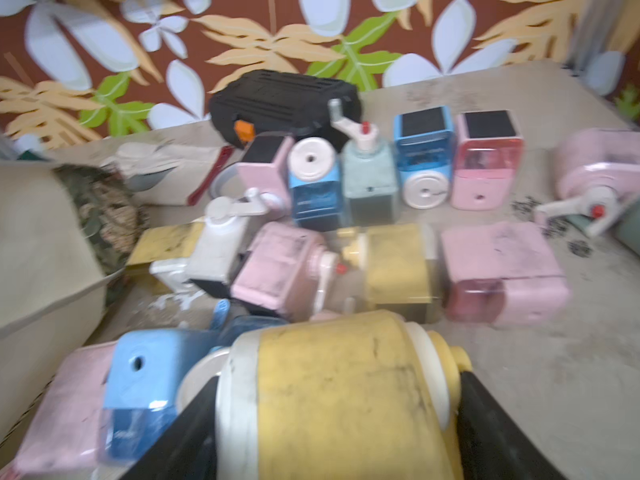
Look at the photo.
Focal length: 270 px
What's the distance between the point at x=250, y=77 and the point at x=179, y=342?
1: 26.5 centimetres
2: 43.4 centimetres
2
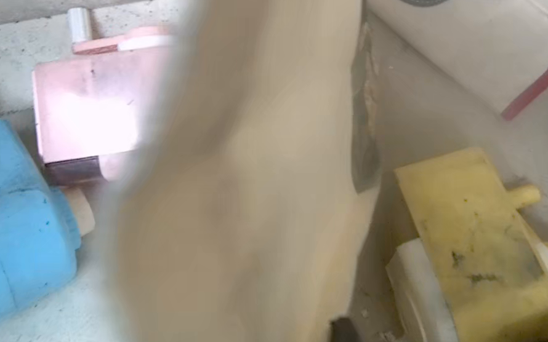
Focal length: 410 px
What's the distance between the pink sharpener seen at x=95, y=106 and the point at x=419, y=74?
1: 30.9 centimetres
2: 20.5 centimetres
2
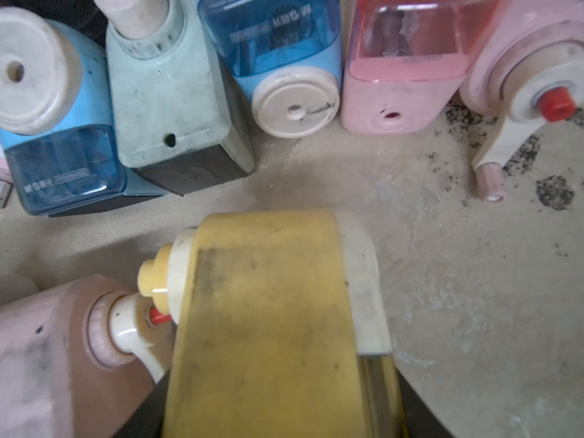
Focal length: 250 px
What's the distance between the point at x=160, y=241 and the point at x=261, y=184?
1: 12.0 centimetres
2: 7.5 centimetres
2
